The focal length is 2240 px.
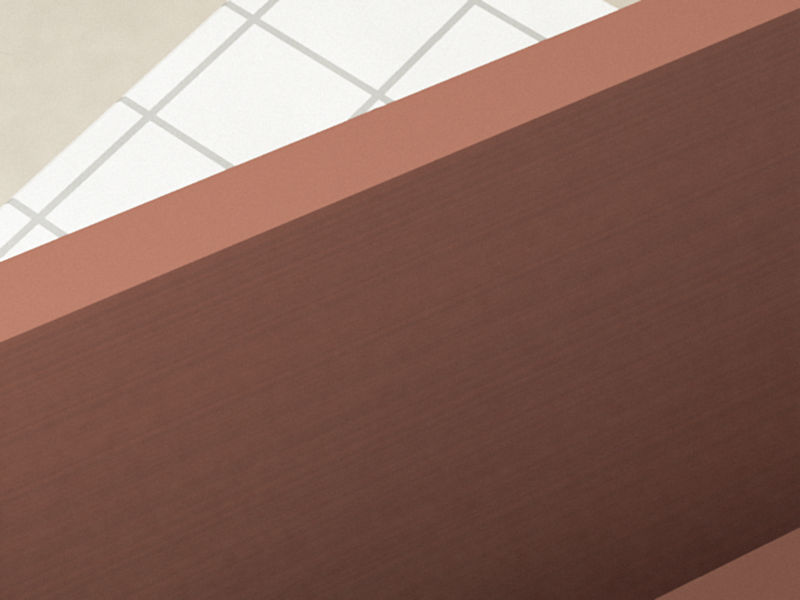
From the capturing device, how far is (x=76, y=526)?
1.265ft

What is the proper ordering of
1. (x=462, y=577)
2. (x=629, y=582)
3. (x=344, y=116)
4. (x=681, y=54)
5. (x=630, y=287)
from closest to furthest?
(x=681, y=54), (x=630, y=287), (x=462, y=577), (x=629, y=582), (x=344, y=116)

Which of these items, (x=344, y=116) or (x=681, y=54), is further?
(x=344, y=116)

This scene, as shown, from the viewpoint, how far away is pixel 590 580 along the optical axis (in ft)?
1.712

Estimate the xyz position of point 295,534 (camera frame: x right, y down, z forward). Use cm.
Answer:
(-2.0, 4.5, 42.9)

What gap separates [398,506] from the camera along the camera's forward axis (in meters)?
0.442

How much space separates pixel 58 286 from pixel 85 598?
0.088 meters

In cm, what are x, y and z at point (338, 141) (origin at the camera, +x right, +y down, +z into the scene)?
(-1.0, -2.5, 35.6)

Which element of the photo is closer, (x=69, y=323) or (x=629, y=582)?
(x=69, y=323)

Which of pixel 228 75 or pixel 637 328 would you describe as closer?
pixel 637 328

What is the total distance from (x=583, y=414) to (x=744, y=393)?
49mm

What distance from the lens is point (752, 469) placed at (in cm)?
51.9

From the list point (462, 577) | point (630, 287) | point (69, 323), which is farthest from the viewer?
point (462, 577)

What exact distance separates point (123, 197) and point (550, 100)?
281 millimetres

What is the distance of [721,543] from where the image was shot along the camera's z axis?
0.546 meters

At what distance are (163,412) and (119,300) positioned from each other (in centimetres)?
3.6

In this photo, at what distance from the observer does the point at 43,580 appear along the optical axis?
1.294ft

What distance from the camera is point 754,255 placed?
43.5cm

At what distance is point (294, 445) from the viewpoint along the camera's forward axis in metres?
0.402

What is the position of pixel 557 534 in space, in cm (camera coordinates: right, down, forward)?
(3.5, 5.1, 49.1)

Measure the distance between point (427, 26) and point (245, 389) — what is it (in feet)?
0.982

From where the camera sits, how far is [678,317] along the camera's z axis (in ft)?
1.441

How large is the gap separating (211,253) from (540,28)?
1.093ft
